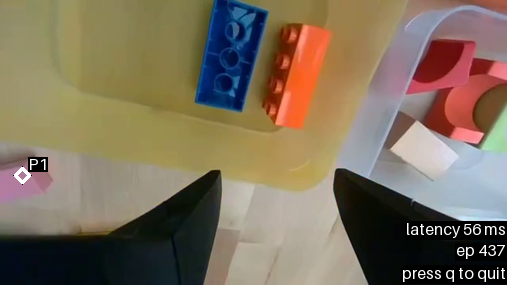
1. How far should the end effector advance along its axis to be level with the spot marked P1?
About 6.4 cm
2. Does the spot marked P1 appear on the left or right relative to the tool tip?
Left
